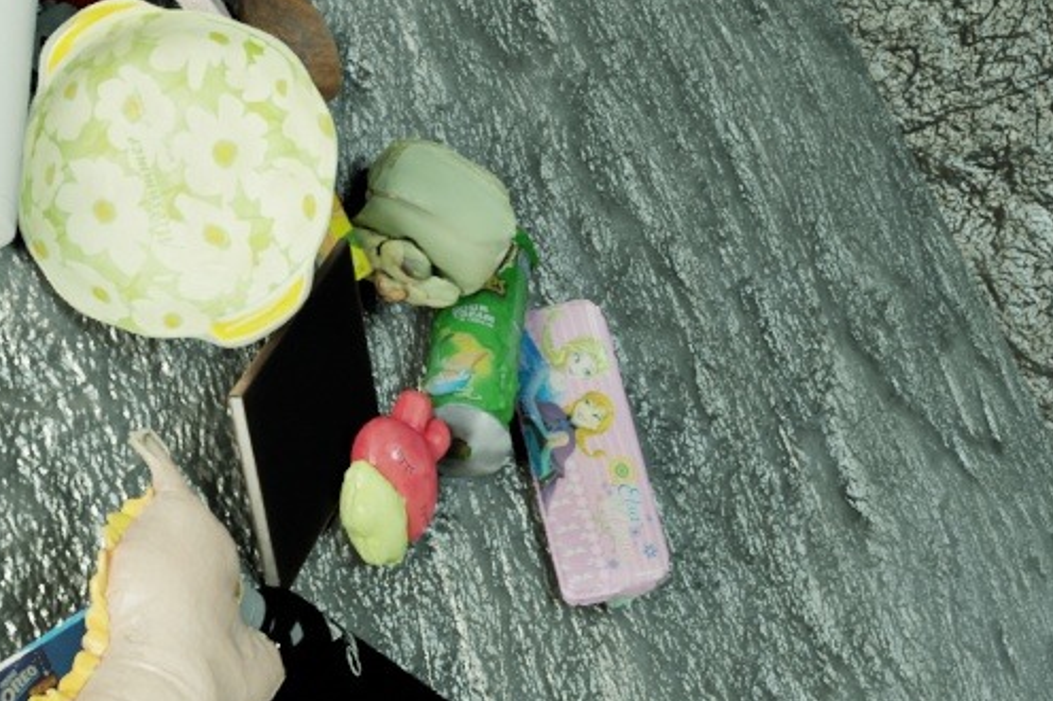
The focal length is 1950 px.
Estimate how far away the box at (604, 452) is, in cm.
151.5
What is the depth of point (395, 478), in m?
1.252
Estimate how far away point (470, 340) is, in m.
1.390
